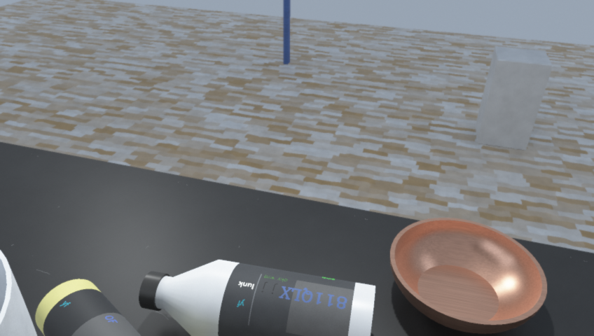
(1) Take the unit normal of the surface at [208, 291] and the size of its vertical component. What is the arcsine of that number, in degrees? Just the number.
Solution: 62
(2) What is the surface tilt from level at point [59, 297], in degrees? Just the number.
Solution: 14
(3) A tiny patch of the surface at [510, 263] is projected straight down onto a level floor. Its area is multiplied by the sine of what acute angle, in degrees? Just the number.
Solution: 34
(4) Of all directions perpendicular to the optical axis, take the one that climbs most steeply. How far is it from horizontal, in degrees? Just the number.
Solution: 58
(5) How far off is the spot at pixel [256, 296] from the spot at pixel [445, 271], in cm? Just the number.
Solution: 20
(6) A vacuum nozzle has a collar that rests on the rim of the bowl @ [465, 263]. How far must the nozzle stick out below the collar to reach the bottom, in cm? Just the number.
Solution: 4
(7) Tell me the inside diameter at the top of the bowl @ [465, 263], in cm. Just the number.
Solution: 12
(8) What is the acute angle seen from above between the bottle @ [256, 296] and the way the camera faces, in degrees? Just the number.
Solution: 78
